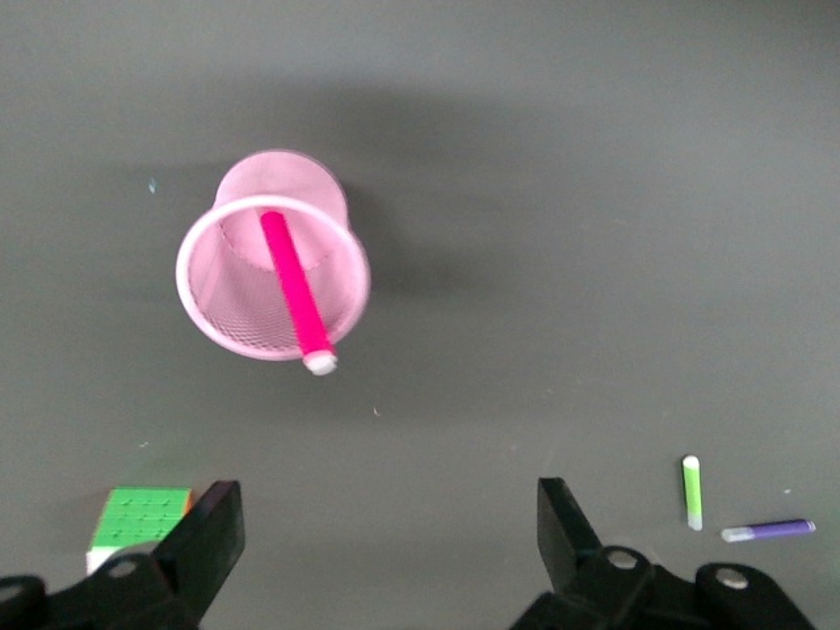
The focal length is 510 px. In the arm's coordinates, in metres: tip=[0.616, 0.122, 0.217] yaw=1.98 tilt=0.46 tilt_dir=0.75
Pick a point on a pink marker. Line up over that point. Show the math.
Pink marker: at (316, 348)
Spot straight below the gripper: (354, 252)
Offset right in the image ≈ -0.025 m
Offset up in the image ≈ -0.004 m
Image right, in the arm's axes = (cos(yaw), sin(yaw)) = (cos(1.98), sin(1.98)) = (-0.398, 0.917)
Image up, in the arm's axes = (-sin(yaw), cos(yaw)) = (-0.917, -0.398)
Move = offset right × image right + offset up × image up = -0.025 × (-0.398, 0.917) + (-0.004) × (-0.917, -0.398) = (0.014, -0.021) m
Target = tip + move = (0.616, 0.122) + (0.014, -0.021) = (0.630, 0.101) m
Length of the move = √(0.014² + (-0.021)²) = 0.025 m
Lined up before moving (within 0.02 m)? 0.025 ≥ 0.02, so no
